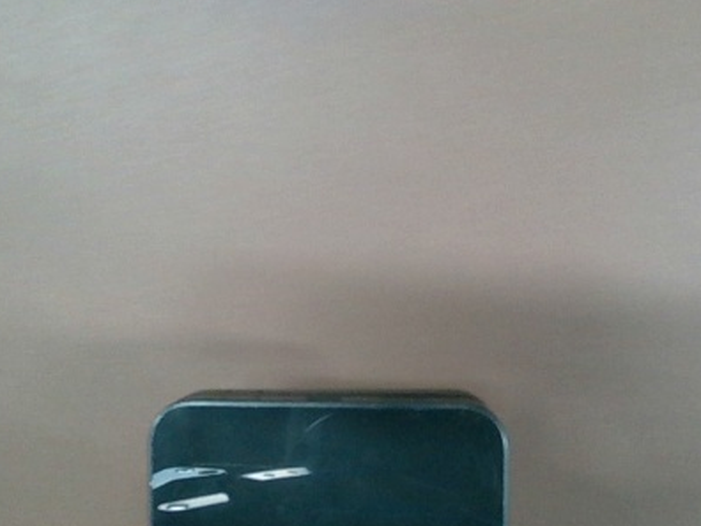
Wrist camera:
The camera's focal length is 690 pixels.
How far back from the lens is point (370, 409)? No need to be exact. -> Close to 134 mm.
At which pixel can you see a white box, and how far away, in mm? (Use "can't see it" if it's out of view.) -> can't see it
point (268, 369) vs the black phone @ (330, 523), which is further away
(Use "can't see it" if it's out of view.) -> That would be point (268, 369).
